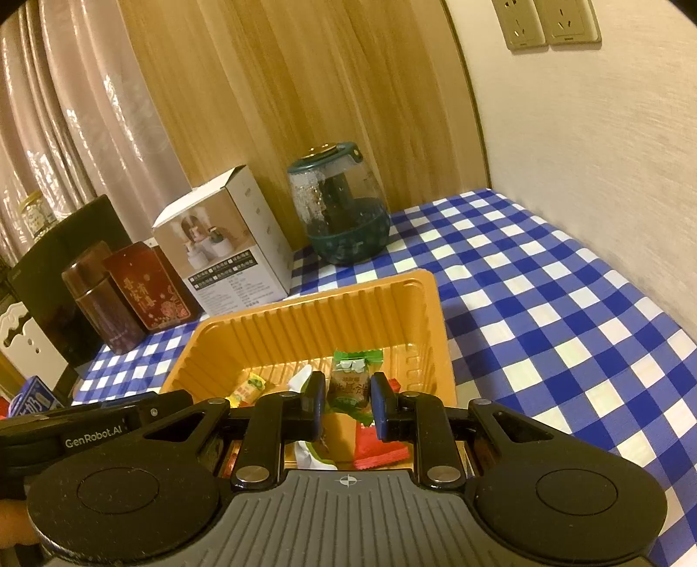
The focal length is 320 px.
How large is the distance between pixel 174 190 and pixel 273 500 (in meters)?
1.543

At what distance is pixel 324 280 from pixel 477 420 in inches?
15.77

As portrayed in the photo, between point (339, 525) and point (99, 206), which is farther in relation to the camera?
point (99, 206)

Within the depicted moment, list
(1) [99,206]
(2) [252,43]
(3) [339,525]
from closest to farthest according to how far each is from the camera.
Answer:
(3) [339,525], (2) [252,43], (1) [99,206]

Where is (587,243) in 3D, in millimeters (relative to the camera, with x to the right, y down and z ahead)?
(309, -75, 333)

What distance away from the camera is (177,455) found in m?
0.057

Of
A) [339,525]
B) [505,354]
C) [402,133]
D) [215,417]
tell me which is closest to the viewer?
[339,525]

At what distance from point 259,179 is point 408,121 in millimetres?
265

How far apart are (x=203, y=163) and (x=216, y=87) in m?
0.131

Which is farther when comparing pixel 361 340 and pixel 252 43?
pixel 252 43

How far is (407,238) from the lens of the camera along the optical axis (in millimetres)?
486

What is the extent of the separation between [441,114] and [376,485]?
0.567 meters

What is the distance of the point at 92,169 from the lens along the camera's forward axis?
1.077 meters

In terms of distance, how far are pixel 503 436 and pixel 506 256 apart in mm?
358

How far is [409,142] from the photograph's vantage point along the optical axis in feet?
1.630

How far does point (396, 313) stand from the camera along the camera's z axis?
30.8 cm

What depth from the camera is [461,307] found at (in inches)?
13.15

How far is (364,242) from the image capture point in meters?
0.448

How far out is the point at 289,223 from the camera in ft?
1.798

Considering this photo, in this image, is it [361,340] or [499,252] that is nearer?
[361,340]

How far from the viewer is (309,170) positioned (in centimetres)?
39.2

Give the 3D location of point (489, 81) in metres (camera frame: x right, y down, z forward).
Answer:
(0.221, -0.344, 0.389)

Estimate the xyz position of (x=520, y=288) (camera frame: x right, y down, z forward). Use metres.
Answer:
(0.189, -0.015, 0.323)
